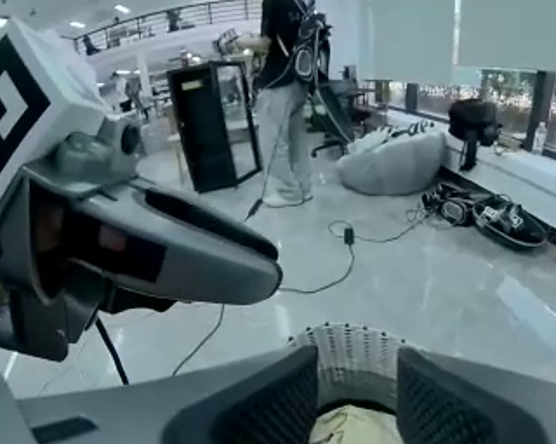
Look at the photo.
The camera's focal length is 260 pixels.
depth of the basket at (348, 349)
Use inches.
Looks like 19.3 in.
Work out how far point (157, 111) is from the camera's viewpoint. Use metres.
Roughly 4.503 m.
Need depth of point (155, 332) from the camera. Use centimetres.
About 106.6 cm from the camera.
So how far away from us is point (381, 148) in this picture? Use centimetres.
That's 150.0 cm.
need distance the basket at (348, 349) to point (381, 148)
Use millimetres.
Approximately 1335 mm.
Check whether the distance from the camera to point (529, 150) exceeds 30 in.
Yes
